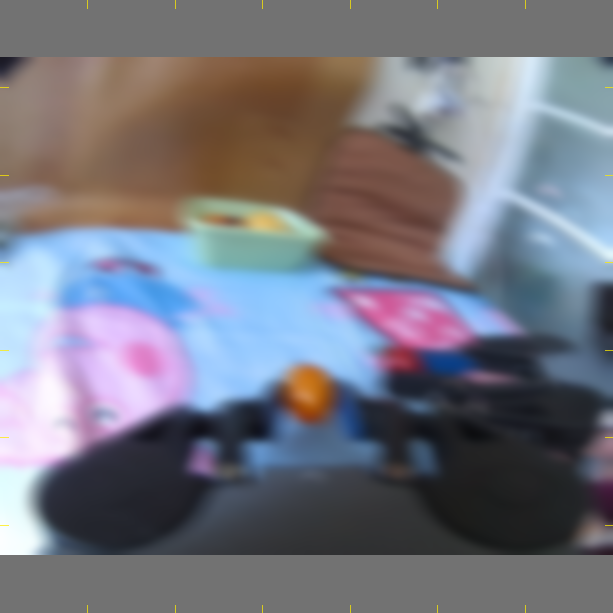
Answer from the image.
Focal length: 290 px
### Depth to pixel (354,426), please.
In camera coordinates, pixel (354,426) has a depth of 10.9 centimetres.

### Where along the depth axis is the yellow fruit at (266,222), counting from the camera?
The yellow fruit at (266,222) has a depth from the camera of 31.3 centimetres.

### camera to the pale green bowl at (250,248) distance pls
Looking through the camera, the pale green bowl at (250,248) is about 29.9 centimetres away.

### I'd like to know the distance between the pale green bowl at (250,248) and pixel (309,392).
Measured in 3D, the distance from the pale green bowl at (250,248) to pixel (309,392) is 20.5 centimetres.

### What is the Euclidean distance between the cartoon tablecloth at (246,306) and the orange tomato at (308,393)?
The orange tomato at (308,393) lies at a distance from the cartoon tablecloth at (246,306) of about 13.8 centimetres.

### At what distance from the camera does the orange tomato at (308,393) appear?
The distance from the camera to the orange tomato at (308,393) comes out to 14.3 centimetres.

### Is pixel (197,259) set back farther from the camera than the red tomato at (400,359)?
Yes

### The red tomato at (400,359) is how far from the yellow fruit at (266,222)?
Going straight from the yellow fruit at (266,222) to the red tomato at (400,359) covers 22.2 centimetres.

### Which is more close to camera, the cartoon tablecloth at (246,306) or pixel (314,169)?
Between the cartoon tablecloth at (246,306) and pixel (314,169), the one closer to the camera is the cartoon tablecloth at (246,306).

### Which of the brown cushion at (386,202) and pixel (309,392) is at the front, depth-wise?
For the brown cushion at (386,202) versus pixel (309,392), closer to the camera is pixel (309,392).

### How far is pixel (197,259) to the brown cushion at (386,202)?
Going straight from pixel (197,259) to the brown cushion at (386,202) covers 38.6 centimetres.

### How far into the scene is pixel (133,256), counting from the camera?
The distance from the camera to pixel (133,256) is 27.3 centimetres.

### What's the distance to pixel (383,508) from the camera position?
The distance from the camera to pixel (383,508) is 4.6 centimetres.

